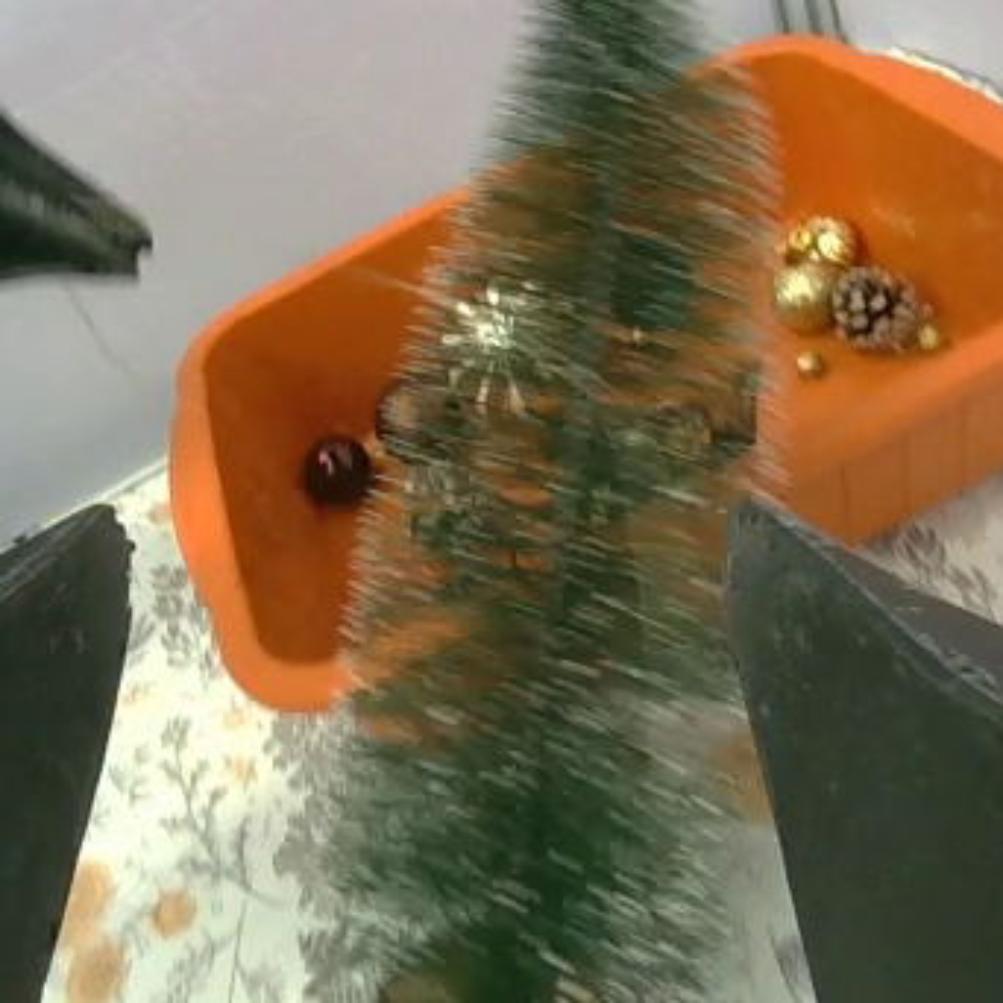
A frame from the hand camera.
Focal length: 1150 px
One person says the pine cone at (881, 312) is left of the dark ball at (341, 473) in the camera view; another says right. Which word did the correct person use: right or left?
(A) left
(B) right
B
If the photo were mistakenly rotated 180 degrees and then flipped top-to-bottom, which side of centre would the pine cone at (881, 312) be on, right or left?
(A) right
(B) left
B
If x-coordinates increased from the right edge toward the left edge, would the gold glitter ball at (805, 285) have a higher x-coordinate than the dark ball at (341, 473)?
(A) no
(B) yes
A
